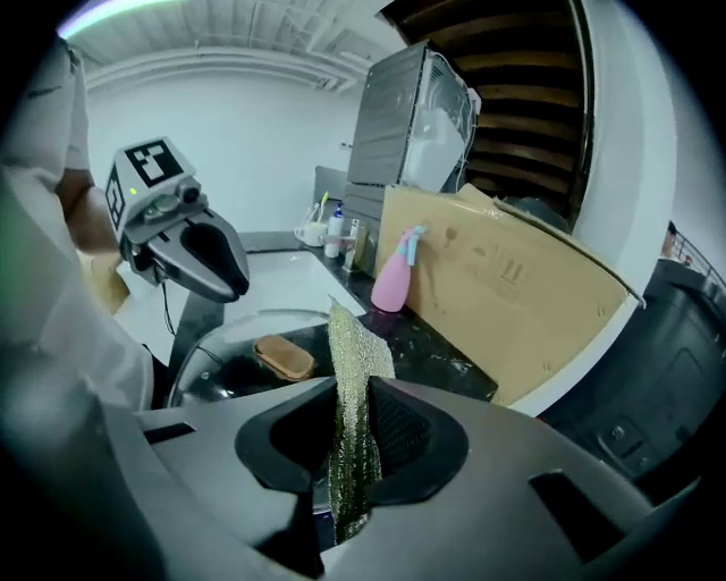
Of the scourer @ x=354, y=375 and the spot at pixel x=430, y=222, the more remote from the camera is the spot at pixel x=430, y=222.
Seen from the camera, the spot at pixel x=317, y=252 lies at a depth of 0.656 m.
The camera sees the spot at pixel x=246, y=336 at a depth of 0.253 m.
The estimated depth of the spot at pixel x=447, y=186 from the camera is 0.803 m.
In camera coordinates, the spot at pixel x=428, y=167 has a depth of 0.665 m.
